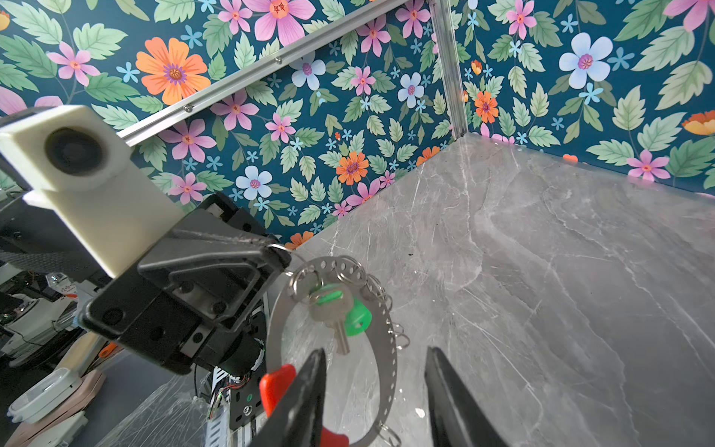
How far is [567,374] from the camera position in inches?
11.37

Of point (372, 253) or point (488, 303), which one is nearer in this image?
point (488, 303)

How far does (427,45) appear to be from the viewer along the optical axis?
68.4cm

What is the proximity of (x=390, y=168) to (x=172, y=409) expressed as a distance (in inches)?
28.86

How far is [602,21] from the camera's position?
1.233 feet

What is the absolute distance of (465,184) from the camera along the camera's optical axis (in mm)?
604

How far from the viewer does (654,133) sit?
386 millimetres

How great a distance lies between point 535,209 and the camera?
1.532 ft

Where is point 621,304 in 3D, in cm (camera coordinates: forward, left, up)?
(31.0, -34.6, -10.0)

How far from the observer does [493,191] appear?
546mm

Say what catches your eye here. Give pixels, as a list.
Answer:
- green-headed key [357, 318]
- red sleeve [275, 384]
- keyring [391, 349]

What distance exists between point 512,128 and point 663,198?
344 millimetres

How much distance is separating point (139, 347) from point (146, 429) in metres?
0.530

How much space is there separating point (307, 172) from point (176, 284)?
60.3 cm

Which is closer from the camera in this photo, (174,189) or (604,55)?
(604,55)

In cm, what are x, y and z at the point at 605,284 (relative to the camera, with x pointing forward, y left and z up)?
(33.2, -34.7, -8.1)

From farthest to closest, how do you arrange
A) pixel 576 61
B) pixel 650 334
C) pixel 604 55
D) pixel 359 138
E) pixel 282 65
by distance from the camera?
pixel 359 138 → pixel 282 65 → pixel 576 61 → pixel 604 55 → pixel 650 334

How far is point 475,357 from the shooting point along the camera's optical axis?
1.129 ft
